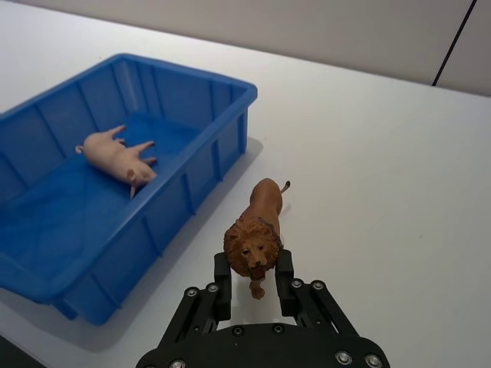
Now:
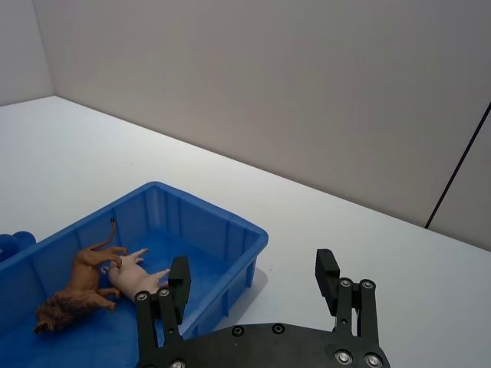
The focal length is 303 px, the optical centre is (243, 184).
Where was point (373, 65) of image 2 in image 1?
out of view
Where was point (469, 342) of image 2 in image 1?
[479, 179]
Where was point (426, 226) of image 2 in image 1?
[434, 83]
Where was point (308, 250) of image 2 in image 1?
[304, 117]
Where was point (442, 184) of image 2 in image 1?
[455, 26]
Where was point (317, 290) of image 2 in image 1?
[317, 151]
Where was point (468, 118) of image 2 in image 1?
out of view
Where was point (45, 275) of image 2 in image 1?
[13, 157]
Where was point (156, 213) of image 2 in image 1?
[132, 94]
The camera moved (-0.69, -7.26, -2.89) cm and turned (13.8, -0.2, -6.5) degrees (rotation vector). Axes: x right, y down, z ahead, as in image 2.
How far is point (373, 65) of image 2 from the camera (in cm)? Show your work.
In image 1: out of view, so can't triangulate
Estimated depth ≈ 42.0 cm
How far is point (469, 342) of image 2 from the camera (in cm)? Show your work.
In image 1: (479, 179)
Lens distortion: small
Corrected for the turn = (479, 179) rotated by (-13.8, 0.2, 6.5) degrees = (484, 281)
Parallax in y = 281 - 342 = -61 px
Pixels from centre = 281 - 184 = 97 px
Depth = (focal length * move down - pixels from centre * move ahead) / parallax = (303 * (-7.26) - 97 * (-2.89)) / (-61) = (-2199.78 - (-280.33)) / (-61) = -1919.45 / (-61) = 31.5 cm
